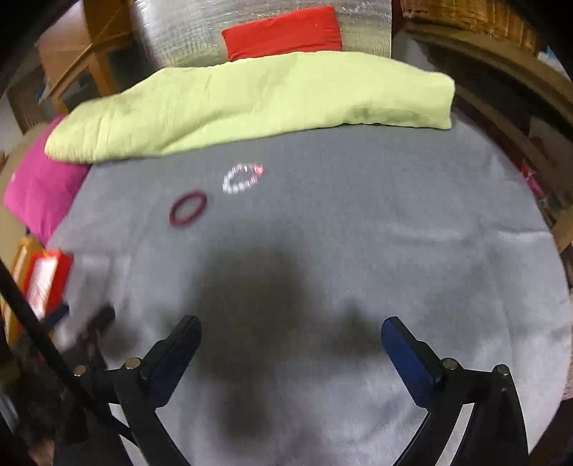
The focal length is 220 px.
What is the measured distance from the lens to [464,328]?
0.131m

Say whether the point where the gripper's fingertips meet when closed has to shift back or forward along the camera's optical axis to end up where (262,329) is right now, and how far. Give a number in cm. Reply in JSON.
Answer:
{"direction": "forward", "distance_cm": 2.6}

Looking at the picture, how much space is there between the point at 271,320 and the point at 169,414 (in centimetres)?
12.3

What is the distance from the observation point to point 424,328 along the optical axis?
13.9 centimetres

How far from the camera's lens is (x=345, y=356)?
0.454 feet

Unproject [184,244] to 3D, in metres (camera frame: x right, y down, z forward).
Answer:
(-0.107, -0.009, 0.207)

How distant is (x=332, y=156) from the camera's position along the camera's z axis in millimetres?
250

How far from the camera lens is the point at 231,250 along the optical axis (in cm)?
19.6

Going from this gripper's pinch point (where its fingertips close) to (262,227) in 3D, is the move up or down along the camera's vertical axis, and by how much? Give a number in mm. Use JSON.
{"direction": "up", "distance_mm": 60}

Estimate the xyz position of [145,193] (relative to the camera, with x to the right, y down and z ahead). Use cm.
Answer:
(-21.7, -9.0, 27.2)

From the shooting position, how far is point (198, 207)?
0.226m

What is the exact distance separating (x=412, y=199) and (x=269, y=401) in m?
0.229

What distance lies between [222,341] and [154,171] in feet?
1.000

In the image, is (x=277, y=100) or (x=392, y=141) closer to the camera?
(x=392, y=141)

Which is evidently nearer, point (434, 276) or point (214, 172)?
point (434, 276)

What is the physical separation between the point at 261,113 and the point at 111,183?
324 mm

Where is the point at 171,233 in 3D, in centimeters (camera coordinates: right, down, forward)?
(-13.2, -2.2, 22.0)

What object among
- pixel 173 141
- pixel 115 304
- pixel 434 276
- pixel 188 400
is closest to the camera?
pixel 188 400

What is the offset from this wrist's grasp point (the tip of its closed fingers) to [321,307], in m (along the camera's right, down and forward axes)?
(0.022, 0.004, 0.030)

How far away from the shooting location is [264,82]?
0.921 feet

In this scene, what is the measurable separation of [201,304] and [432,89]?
1.388ft

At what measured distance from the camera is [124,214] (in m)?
0.258

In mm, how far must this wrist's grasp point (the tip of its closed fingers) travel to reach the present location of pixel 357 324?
54

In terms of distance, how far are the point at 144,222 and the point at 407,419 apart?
0.338 meters

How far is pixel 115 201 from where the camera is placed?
0.280 metres

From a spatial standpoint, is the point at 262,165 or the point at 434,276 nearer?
the point at 434,276

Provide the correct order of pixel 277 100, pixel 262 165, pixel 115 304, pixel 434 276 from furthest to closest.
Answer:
1. pixel 277 100
2. pixel 262 165
3. pixel 115 304
4. pixel 434 276
